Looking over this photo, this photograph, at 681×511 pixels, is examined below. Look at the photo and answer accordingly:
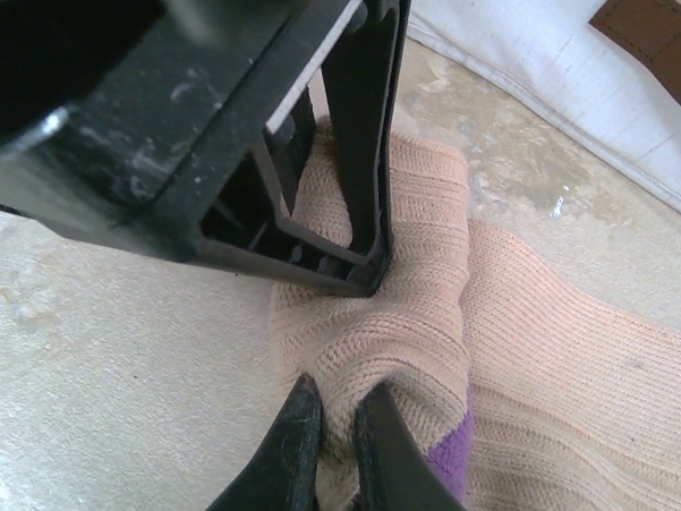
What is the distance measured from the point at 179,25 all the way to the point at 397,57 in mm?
49

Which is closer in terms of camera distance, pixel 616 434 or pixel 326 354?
pixel 326 354

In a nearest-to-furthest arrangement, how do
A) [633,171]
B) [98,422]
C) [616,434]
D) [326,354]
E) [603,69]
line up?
[326,354], [98,422], [616,434], [603,69], [633,171]

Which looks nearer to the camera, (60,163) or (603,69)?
(60,163)

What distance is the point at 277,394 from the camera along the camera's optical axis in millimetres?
113

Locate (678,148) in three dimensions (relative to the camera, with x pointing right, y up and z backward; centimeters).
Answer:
(12.7, 4.0, -16.7)

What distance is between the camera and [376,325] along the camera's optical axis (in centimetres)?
8.6

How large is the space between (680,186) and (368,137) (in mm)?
165

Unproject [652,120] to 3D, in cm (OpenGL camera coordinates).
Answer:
(11.5, 5.0, -16.4)

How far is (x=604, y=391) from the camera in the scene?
0.131 metres

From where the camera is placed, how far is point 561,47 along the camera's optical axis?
0.547 ft

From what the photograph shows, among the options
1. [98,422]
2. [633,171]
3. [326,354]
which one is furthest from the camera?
[633,171]

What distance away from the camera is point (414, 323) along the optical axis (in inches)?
3.56

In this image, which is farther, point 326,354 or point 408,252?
point 408,252

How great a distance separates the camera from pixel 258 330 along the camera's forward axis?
0.398ft

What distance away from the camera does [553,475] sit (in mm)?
110

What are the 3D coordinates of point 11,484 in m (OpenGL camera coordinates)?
(-0.069, -0.048, -0.093)

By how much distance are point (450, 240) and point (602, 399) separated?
71 mm

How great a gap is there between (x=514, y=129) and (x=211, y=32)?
0.575ft

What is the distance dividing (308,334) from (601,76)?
151 millimetres

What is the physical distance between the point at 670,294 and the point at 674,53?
0.274ft

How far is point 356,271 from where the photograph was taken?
0.096 metres

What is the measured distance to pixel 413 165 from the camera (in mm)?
108
